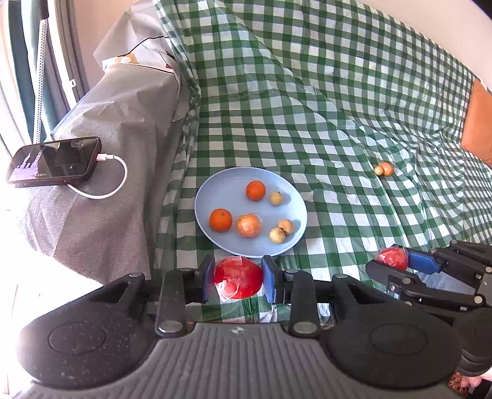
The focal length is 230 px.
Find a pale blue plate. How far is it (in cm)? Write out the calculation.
Position in the image: (223, 190)
Edges: (195, 198), (306, 225)
Size in the image = √((306 − 195)² + (225 − 198)²) = 114 px
Actual size ≈ 19.4 cm
Depth = focal length × actual size / size in the image = 230 × 19.4 / 114 = 39.1 cm
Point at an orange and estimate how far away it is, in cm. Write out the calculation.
Position in the image: (221, 218)
Edges: (216, 231), (224, 209)
Size in the image = √((224 − 216)² + (231 − 209)²) = 23 px
Actual size ≈ 3.7 cm
Depth = focal length × actual size / size in the image = 230 × 3.7 / 23 = 37.0 cm
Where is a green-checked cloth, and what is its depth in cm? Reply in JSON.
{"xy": [310, 92], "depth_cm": 58.5}
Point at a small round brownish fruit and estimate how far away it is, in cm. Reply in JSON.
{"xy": [277, 236], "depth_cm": 35.8}
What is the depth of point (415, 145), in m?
0.599
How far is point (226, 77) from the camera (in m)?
0.593
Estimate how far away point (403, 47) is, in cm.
52.3
